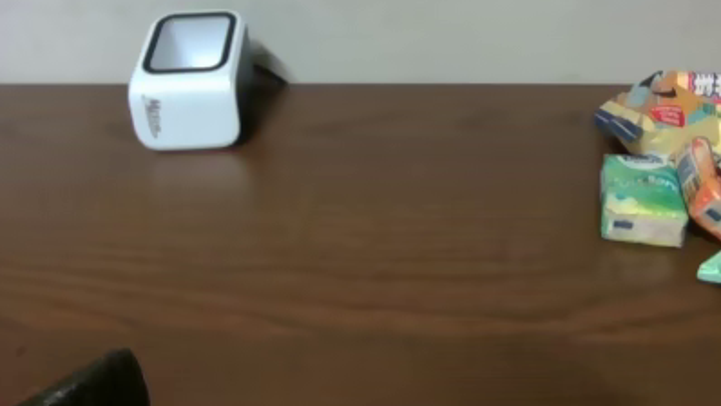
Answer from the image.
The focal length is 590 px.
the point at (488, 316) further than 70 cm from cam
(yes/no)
no
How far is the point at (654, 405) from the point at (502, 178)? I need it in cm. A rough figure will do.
21 cm
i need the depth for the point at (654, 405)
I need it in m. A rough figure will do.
0.27 m
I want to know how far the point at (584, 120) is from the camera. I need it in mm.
522 mm
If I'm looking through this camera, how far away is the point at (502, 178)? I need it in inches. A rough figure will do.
18 in
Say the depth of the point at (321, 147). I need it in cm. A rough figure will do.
52 cm
